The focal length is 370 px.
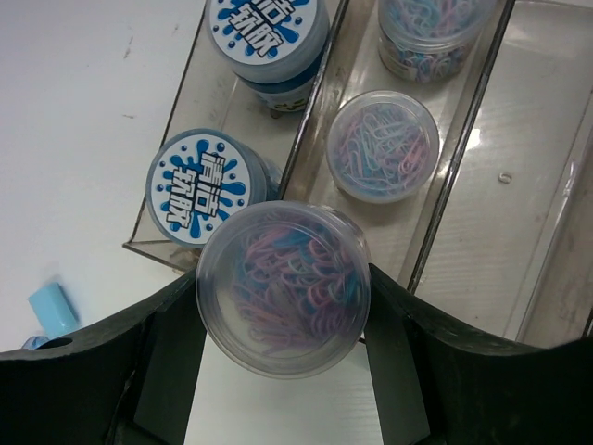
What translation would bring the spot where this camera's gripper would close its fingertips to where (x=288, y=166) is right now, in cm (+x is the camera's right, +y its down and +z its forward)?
(0.0, -5.0, 4.2)

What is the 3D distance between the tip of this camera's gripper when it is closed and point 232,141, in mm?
78

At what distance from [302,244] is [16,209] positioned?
29.5 cm

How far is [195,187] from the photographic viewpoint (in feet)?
0.625

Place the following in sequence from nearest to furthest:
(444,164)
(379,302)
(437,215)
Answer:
1. (379,302)
2. (437,215)
3. (444,164)

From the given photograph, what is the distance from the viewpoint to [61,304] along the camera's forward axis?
0.278m

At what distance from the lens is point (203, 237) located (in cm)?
18.8

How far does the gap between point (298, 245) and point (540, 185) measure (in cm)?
18.1

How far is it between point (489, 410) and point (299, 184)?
0.174 m

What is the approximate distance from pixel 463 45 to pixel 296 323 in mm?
174

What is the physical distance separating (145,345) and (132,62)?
264 mm

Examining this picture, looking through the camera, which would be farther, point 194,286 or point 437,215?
point 437,215

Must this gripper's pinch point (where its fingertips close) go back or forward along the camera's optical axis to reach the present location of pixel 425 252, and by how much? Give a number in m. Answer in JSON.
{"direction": "forward", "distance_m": 0.030}

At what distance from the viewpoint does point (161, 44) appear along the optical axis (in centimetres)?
27.4

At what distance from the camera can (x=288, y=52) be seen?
0.182 meters

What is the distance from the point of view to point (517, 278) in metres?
0.222

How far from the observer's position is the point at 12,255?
29.8 cm

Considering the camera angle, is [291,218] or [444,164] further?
[444,164]

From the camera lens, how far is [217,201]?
0.188 m

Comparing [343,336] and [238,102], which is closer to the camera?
[343,336]

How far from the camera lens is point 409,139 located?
186 millimetres

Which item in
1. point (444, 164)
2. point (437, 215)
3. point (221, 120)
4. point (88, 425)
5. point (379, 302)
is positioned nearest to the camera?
point (88, 425)

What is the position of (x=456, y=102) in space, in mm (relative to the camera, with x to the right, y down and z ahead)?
(101, -78, 232)

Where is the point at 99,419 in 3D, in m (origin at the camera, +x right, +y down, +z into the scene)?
(-0.036, 0.035, 0.066)

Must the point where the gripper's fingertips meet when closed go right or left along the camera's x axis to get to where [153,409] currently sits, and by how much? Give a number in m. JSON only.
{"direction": "left", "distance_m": 0.030}

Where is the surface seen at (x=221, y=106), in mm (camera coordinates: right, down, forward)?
(-54, -83, 256)

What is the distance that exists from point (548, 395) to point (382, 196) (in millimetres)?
153
